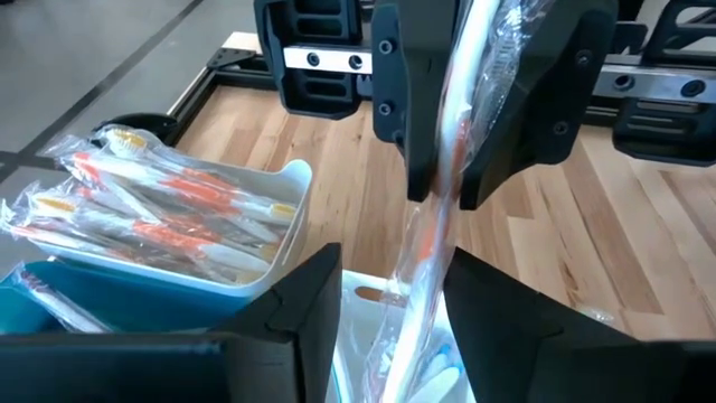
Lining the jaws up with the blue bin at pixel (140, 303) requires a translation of one hundred seventy-six millimetres left and one hundred seven millimetres down.
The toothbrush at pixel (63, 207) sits two hundred fifty-eight millimetres from the camera.
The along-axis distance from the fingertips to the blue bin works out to one hundred thirty-one millimetres.
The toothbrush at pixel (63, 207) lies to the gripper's left.
